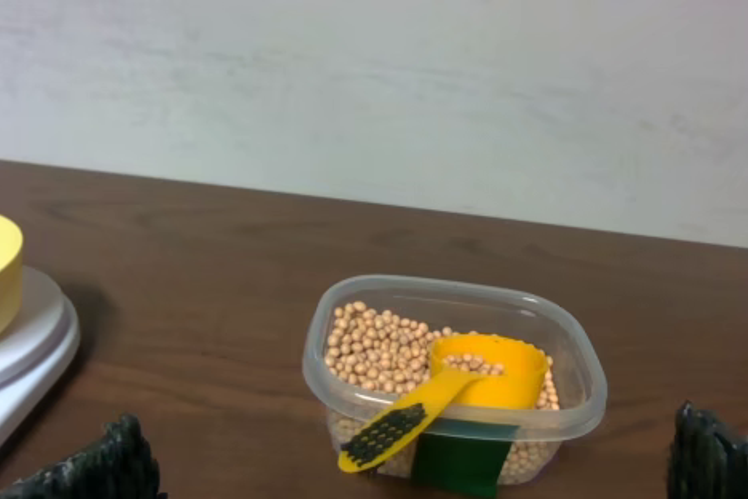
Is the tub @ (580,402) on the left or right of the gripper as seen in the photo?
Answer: Right, that's it.
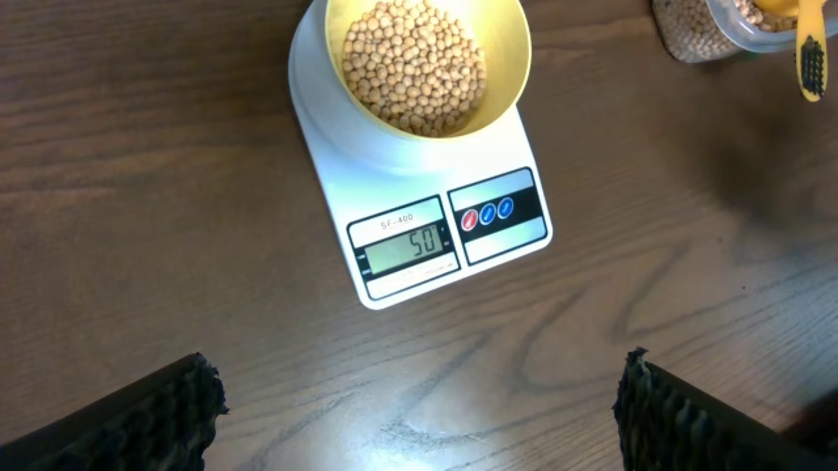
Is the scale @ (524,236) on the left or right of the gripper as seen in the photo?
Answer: Right, that's it.
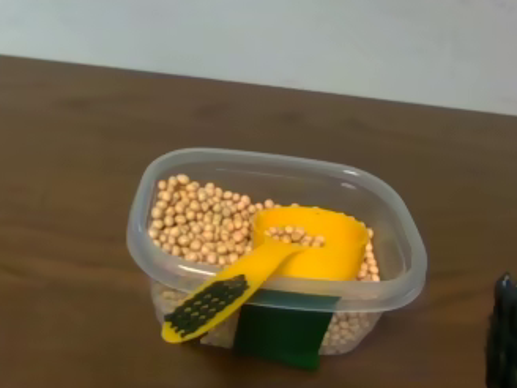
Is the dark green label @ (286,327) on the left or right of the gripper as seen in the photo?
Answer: Right, that's it.
